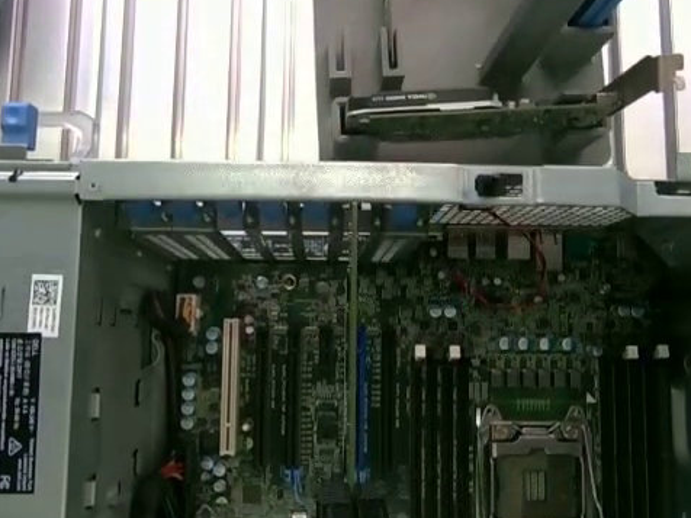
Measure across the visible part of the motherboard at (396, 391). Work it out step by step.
True size ≈ 27.2 cm
Edge pixels: (182, 381), (600, 401)
Size in the image = √((600 − 182)² + (401 − 381)²) = 418 px
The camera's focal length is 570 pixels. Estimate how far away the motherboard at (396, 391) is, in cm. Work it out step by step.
Depth = focal length × true size ÷ size in the image = 570 × 27.2 ÷ 418 = 37.1 cm
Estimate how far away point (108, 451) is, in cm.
27.1
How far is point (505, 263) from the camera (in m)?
0.380
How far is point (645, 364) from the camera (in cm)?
37.2
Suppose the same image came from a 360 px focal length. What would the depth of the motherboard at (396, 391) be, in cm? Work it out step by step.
Depth = focal length × true size ÷ size in the image = 360 × 27.2 ÷ 418 = 23.4 cm
